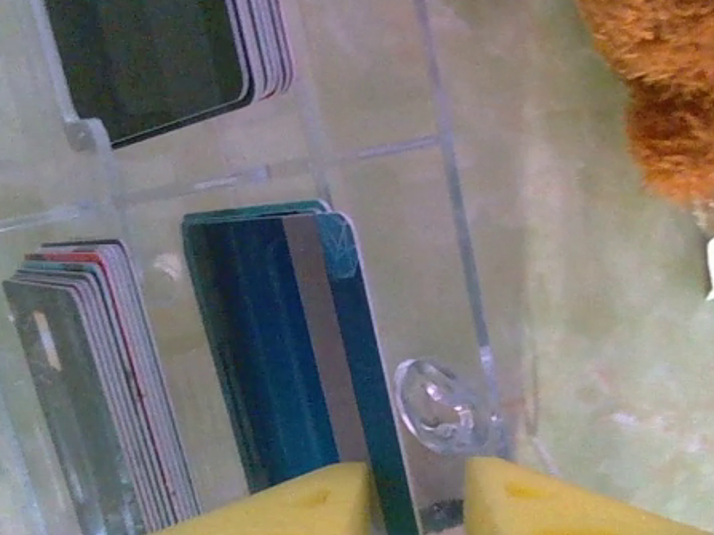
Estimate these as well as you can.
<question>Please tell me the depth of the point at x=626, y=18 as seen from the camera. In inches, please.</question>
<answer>7.4 in.</answer>
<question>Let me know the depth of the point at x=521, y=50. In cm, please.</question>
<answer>22.1 cm.</answer>
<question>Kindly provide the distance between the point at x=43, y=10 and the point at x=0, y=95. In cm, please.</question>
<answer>2.4 cm.</answer>
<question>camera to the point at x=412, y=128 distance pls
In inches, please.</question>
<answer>8.0 in.</answer>
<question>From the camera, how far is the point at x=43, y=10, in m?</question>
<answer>0.157 m.</answer>
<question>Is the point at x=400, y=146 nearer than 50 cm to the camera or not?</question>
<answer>Yes.</answer>
